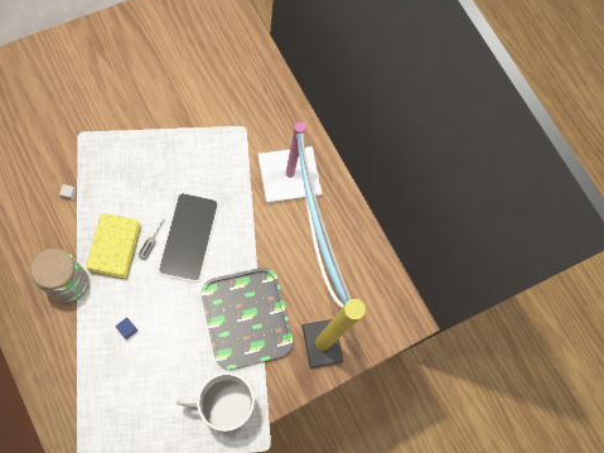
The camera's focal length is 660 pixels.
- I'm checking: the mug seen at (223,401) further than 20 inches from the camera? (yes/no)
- Yes.
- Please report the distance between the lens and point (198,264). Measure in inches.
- 46.8 inches.
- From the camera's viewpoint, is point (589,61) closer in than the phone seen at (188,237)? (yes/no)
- No.
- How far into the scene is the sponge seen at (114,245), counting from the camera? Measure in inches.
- 45.5 inches.
